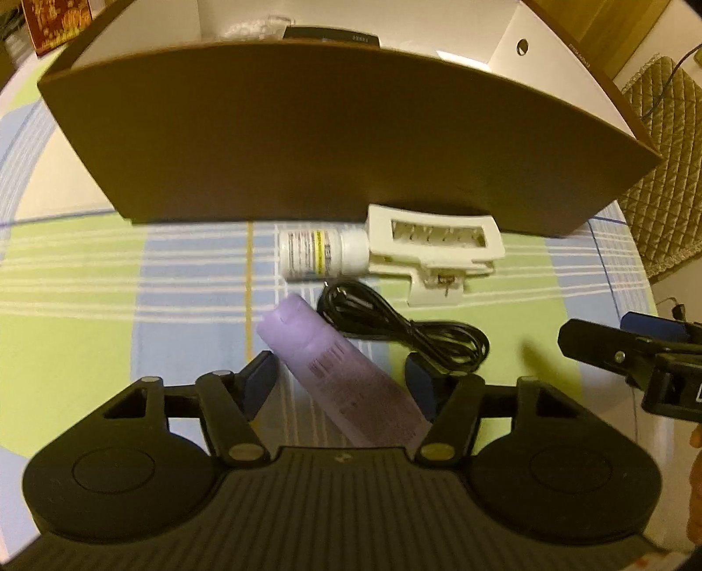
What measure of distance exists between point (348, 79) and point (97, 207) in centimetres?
19.4

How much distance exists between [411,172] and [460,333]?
0.088 m

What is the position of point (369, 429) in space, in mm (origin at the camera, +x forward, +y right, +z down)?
(140, 13, 69)

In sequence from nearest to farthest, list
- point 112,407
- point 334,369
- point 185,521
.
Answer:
1. point 185,521
2. point 112,407
3. point 334,369

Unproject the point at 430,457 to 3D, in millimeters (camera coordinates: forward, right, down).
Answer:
(58, 18, 37)

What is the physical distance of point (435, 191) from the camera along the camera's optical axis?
172 mm

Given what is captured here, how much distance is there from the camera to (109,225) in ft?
0.587

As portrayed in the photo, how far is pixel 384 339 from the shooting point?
0.176 metres

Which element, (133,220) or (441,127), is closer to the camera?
(441,127)

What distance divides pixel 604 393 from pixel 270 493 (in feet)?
0.870

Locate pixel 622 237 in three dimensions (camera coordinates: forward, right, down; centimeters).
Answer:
(25.3, 30.0, -4.5)

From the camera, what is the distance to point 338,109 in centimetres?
11.6

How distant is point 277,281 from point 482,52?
355 millimetres

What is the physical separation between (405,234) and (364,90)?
0.299ft

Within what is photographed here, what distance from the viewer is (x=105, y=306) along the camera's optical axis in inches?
6.31

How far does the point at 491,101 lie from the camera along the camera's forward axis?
109mm

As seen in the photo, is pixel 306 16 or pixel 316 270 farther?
pixel 306 16

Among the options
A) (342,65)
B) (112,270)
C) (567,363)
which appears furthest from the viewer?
(567,363)

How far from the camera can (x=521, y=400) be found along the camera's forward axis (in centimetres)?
7.6

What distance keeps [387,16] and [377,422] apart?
36.2cm

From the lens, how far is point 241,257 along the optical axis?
7.32 inches

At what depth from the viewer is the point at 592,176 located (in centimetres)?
14.9

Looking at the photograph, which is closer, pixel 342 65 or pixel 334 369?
pixel 342 65
